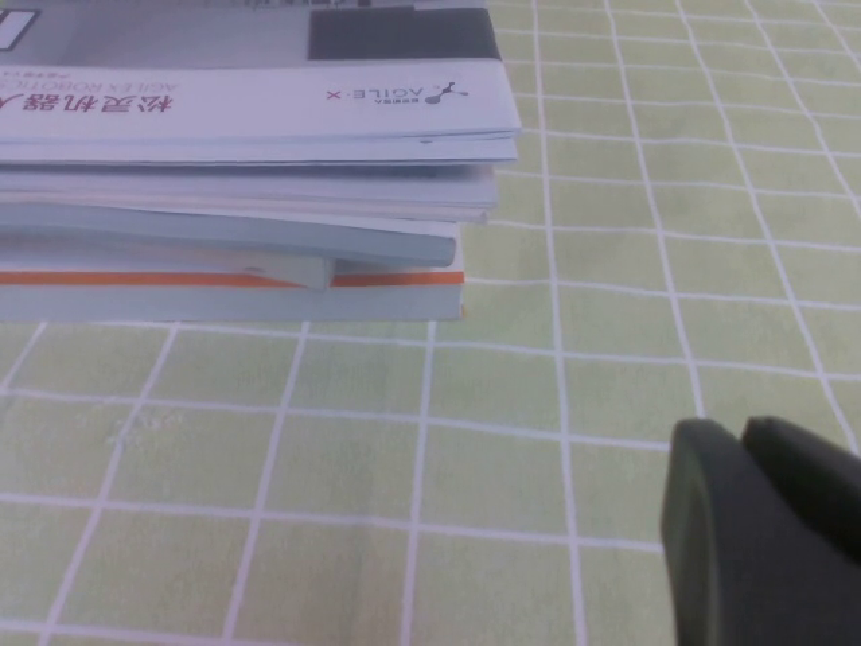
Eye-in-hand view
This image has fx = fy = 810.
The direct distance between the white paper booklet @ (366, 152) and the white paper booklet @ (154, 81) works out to 9 cm.
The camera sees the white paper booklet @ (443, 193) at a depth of 28 cm.
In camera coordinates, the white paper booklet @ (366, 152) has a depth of 28 cm.
